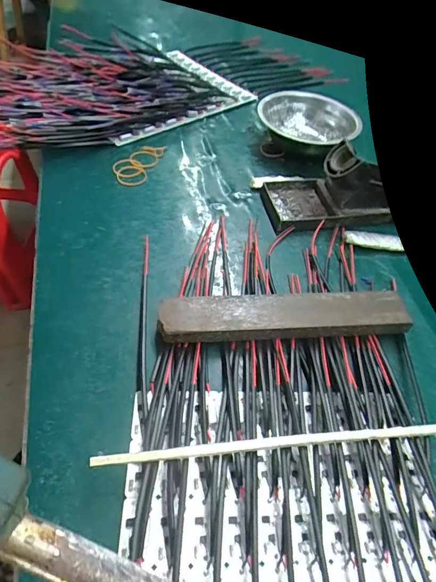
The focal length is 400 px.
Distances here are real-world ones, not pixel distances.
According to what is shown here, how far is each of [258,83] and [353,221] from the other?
1.139ft

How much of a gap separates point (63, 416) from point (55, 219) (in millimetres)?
200

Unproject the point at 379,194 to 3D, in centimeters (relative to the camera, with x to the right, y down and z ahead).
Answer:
(16.4, -9.8, 40.3)

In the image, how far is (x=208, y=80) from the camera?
611mm

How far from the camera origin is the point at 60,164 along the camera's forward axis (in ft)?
1.475

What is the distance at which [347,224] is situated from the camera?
0.418 m

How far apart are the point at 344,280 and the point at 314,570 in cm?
23.1

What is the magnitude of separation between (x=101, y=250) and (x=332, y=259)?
8.67 inches

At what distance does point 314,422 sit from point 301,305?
91mm

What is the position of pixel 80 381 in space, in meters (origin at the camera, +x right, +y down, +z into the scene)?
(-0.099, 0.065, 0.288)

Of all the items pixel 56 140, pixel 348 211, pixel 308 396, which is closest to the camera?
pixel 308 396

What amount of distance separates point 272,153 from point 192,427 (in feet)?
1.186

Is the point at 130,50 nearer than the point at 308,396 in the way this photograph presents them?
No

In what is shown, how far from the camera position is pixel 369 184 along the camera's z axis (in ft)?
1.297

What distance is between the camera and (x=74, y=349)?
304 millimetres

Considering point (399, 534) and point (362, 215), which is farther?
point (362, 215)

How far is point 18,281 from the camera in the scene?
103.7 centimetres

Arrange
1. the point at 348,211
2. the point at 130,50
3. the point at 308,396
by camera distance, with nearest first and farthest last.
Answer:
the point at 308,396
the point at 348,211
the point at 130,50

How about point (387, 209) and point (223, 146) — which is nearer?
point (387, 209)

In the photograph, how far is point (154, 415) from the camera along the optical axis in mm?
264

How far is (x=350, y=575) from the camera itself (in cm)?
22.2

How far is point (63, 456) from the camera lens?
25.6 cm

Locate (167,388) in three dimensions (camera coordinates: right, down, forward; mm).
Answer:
(-35, 68, 279)
